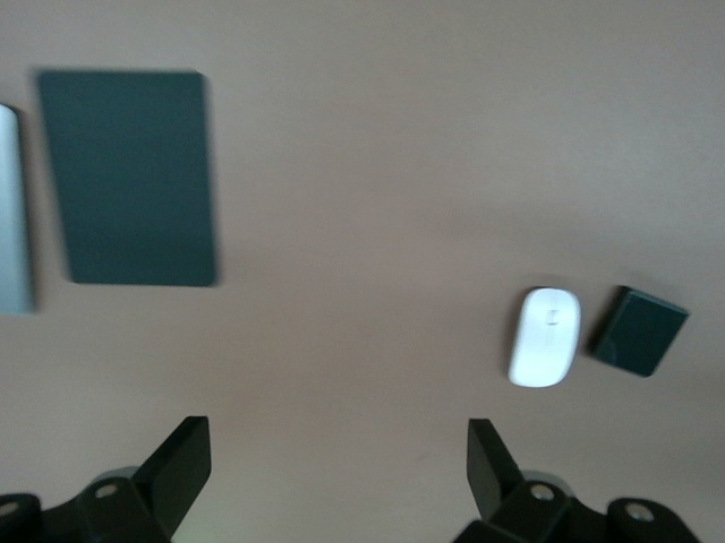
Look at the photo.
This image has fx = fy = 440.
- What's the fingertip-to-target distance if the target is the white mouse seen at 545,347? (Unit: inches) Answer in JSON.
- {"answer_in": 13.7}
